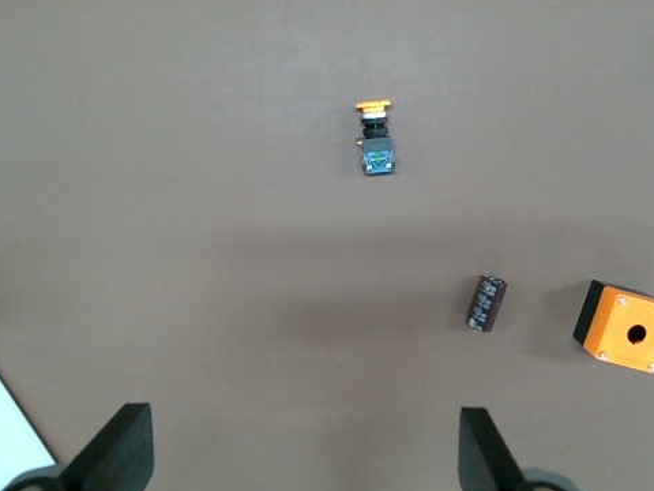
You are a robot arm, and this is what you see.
Can you tell how far the point at (308, 332) is from the camera? Approximately 25.6 in
please estimate depth for the point at (446, 487) Approximately 27.0 in
Identify the one closer to the camera: the point at (330, 487) or the point at (572, 83). The point at (572, 83)
Estimate how far from the lens the point at (636, 164) is. Approximately 23.2 in
In three-dimensional space, how far apart are the point at (585, 3) and the point at (572, 83)? Approximately 3.4 in
depth from camera for the point at (619, 244) Approximately 24.0 in
Checking: how far is the point at (619, 244) from the point at (308, 332)? Approximately 15.2 in
